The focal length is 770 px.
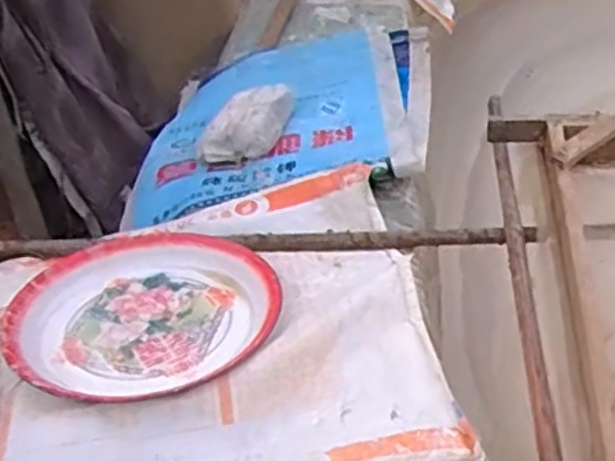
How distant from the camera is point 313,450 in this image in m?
0.933

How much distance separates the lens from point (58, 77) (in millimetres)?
1793

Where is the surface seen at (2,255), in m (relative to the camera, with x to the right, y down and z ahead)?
(-0.497, 0.041, 1.332)

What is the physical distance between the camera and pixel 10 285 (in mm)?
1292

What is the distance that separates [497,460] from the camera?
1508 mm

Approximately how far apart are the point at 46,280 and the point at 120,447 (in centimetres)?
34.9

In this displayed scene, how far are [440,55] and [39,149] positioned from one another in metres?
1.490

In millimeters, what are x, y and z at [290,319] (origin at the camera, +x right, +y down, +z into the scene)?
(-21, 127, 1102)

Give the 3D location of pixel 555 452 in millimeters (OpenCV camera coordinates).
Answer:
(292, 261, 877)

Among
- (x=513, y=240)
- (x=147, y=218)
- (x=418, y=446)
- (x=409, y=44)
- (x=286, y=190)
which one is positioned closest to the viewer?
(x=418, y=446)

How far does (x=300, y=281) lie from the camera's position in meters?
1.178

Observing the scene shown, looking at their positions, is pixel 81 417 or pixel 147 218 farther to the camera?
pixel 147 218

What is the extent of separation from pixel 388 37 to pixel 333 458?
1.002 meters

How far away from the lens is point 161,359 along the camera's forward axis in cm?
107.7

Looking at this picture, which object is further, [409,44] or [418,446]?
[409,44]

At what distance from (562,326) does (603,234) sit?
23.9 cm

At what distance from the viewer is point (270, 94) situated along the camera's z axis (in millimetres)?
1576

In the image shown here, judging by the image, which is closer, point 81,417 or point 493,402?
point 81,417

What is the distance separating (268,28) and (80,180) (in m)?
0.559

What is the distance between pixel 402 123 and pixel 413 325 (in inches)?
20.51

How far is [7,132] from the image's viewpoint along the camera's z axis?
1.832m

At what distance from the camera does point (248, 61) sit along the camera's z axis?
1751mm

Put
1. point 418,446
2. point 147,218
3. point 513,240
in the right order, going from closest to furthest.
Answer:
1. point 418,446
2. point 513,240
3. point 147,218
